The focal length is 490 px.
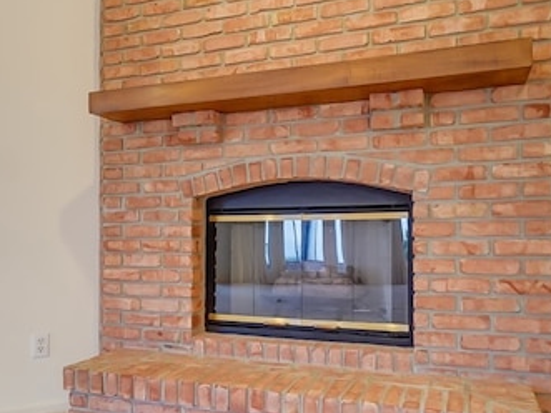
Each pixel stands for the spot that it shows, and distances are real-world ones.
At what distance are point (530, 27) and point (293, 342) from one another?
58.6 inches

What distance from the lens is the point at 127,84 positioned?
240cm

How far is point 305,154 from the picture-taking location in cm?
204

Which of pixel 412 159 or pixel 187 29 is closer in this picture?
pixel 412 159

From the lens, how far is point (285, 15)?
2097 mm

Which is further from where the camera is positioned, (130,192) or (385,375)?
(130,192)

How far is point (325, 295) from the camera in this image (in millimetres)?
2139

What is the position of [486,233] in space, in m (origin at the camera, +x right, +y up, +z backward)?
(0.77, -0.10, -1.74)

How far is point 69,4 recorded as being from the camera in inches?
102

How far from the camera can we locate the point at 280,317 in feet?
7.14

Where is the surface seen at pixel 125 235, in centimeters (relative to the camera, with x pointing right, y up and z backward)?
(-70, -14, -237)

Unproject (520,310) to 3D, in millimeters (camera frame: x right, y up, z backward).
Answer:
(867, -369, -1681)

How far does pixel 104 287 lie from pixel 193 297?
48 centimetres

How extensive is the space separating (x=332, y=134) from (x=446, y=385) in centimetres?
104

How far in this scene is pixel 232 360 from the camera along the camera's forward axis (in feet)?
6.88

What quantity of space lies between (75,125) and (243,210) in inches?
39.3

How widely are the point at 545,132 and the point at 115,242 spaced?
1886 millimetres

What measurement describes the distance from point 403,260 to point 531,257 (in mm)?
484

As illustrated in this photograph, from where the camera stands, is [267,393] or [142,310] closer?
[267,393]

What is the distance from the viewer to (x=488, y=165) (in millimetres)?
1760

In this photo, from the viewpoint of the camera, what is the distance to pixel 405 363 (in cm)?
183
